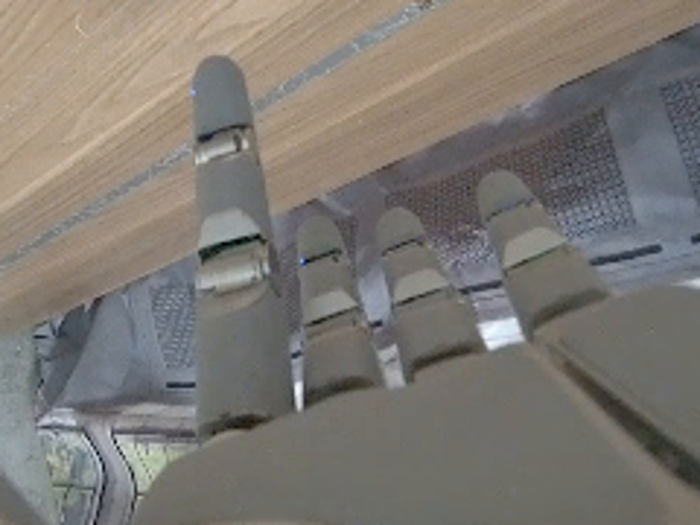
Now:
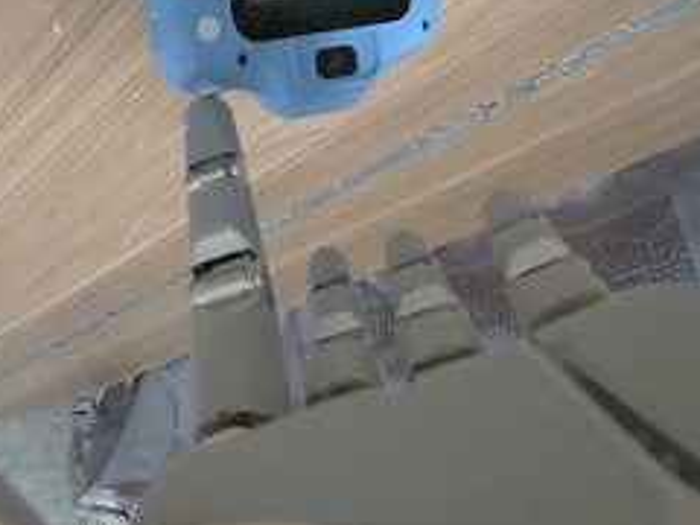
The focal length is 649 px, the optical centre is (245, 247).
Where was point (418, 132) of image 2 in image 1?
[358, 28]
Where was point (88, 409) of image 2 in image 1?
[48, 334]
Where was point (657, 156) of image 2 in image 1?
[595, 70]
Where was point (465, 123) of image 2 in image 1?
[404, 21]
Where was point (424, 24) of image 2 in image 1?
out of view
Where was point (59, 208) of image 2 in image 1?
[0, 96]
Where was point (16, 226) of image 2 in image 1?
out of view
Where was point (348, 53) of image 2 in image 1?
out of view
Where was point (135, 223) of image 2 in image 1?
[80, 118]
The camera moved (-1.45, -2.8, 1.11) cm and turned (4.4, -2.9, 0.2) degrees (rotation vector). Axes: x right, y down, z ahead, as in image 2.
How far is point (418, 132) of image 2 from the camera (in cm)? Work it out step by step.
Match in image 1: (358, 28)
Lens distortion: small, but non-square pixels can throw off triangulation
Depth ≈ 37.4 cm
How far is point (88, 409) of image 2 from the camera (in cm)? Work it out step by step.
Match in image 1: (48, 334)
Lens distortion: small, but non-square pixels can throw off triangulation
Depth ≈ 105.2 cm
